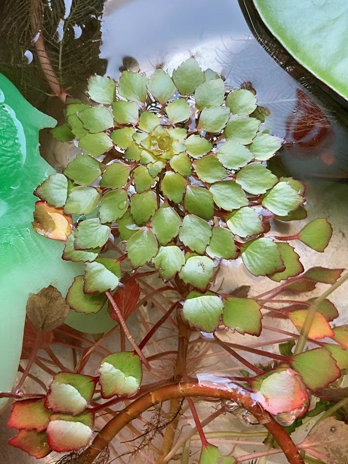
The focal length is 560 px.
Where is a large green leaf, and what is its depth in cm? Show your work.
Position in the image: (203, 310)
Edges: (189, 292), (216, 326)
Span in pixels = sqrt((216 - 189)^2 + (326 - 292)^2) = 43 px
Physical span: about 1.8 cm
Distance = focal length * physical span / span in pixels = 560 * 1.8 / 43 = 23.4 cm
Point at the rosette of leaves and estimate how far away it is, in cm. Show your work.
Position in the image: (173, 190)
Edges: (64, 124), (301, 272)
Span in pixels = sqrt((301 - 64)^2 + (272 - 124)^2) = 279 px
Physical span: about 12.4 cm
Distance = focal length * physical span / span in pixels = 560 * 12.4 / 279 = 24.9 cm
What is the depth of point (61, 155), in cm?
29.0
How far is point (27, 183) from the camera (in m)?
0.27
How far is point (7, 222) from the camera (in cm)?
26.5
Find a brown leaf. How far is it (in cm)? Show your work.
Position in the image: (47, 309)
Edges: (39, 330), (55, 287)
Span in pixels = sqrt((55 - 39)^2 + (330 - 287)^2) = 46 px
Physical span: about 2.0 cm
Distance = focal length * physical span / span in pixels = 560 * 2.0 / 46 = 24.3 cm
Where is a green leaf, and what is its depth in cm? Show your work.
Position in the image: (316, 368)
Edges: (292, 357), (338, 378)
Span in pixels = sqrt((338 - 292)^2 + (378 - 357)^2) = 51 px
Physical span: about 2.1 cm
Distance = focal length * physical span / span in pixels = 560 * 2.1 / 51 = 23.1 cm
